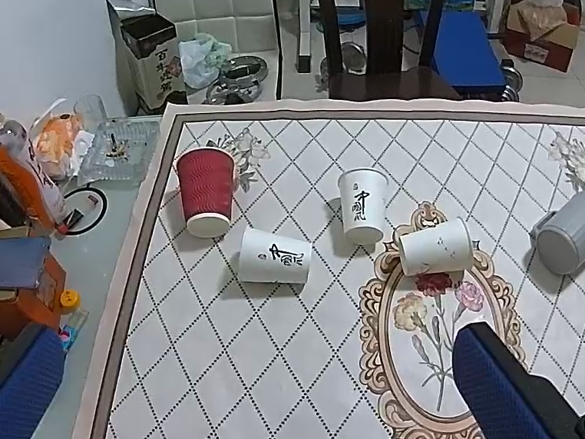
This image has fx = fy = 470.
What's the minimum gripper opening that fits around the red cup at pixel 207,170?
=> roughly 7.4 cm
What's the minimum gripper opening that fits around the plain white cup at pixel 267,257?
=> roughly 6.1 cm
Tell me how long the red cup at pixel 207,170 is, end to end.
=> roughly 13.2 cm
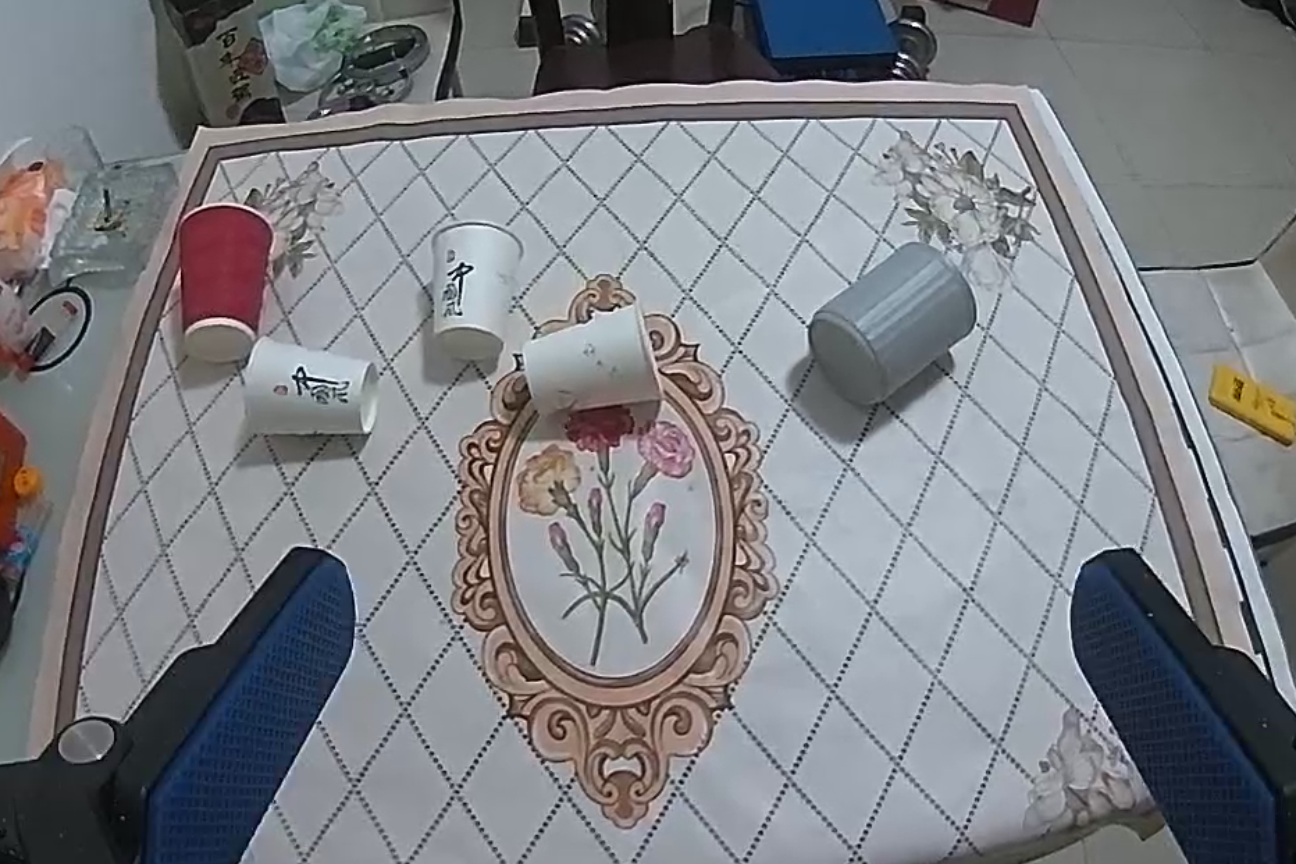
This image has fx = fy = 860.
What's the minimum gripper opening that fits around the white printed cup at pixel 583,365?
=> roughly 5.9 cm
